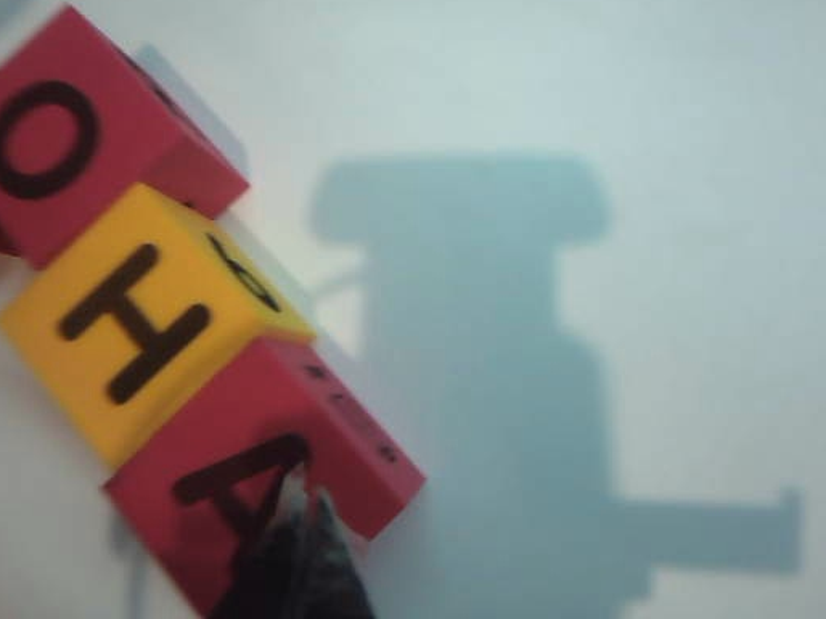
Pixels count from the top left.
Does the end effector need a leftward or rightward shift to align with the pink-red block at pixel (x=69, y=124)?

left

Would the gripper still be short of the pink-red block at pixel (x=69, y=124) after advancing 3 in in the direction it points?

yes

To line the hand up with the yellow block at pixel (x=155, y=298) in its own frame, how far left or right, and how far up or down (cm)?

left 5 cm, down 2 cm

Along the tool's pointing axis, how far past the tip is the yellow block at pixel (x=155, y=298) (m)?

0.08 m

